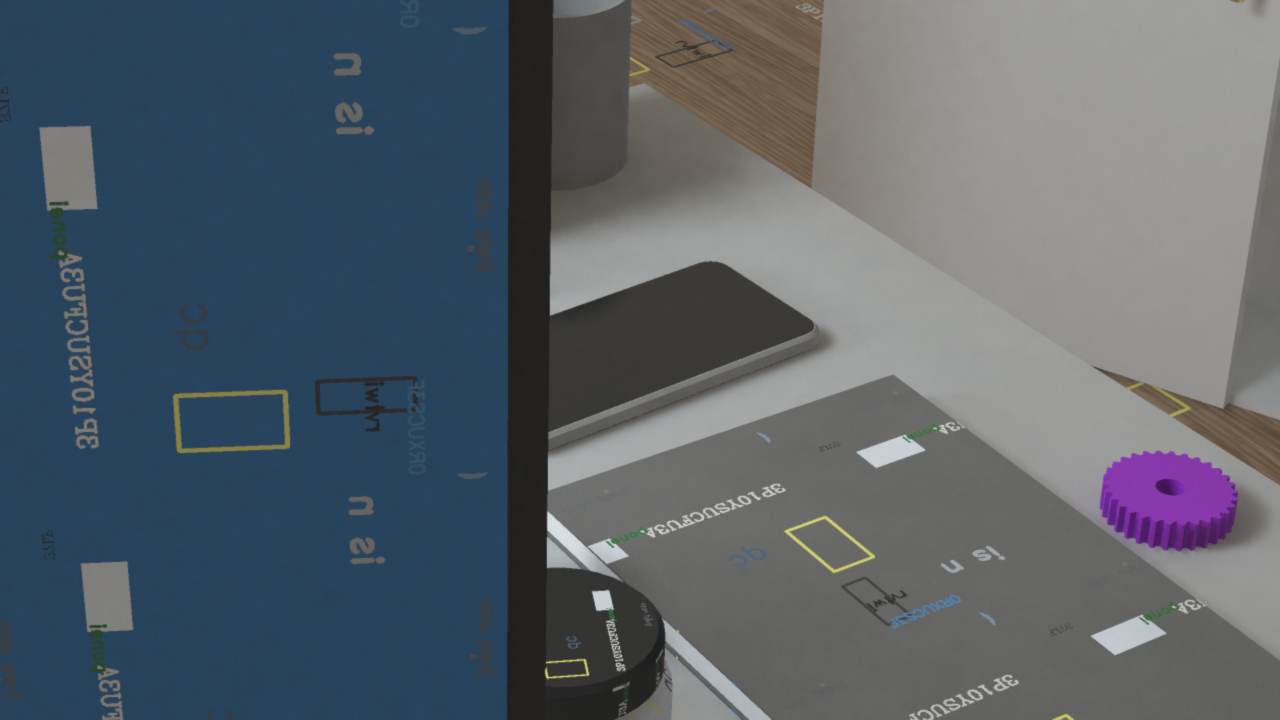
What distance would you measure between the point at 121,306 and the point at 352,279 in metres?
0.048

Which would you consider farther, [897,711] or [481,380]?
[897,711]

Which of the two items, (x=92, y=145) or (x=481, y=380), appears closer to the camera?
(x=92, y=145)

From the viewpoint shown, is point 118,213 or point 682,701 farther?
point 682,701

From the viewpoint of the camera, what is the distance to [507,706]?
0.650 metres

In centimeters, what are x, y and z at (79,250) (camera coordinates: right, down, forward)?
(-11.6, -2.3, 57.4)

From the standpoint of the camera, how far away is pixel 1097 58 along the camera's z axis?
85.58 inches

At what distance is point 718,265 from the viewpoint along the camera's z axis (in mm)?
1175

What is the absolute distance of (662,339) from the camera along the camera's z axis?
3.680 feet

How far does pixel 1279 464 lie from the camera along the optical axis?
218.8 centimetres

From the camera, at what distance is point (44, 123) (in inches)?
21.99

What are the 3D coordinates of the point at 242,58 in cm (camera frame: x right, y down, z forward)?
(-7.9, -6.0, 55.6)

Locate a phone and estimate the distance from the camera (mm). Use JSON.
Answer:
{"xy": [663, 346], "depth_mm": 1117}

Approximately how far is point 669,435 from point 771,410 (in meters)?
0.045

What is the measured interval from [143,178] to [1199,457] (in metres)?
0.601

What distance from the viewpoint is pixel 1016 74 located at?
222.0cm

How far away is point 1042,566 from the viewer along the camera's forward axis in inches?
38.86

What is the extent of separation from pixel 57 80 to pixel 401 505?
12.5cm
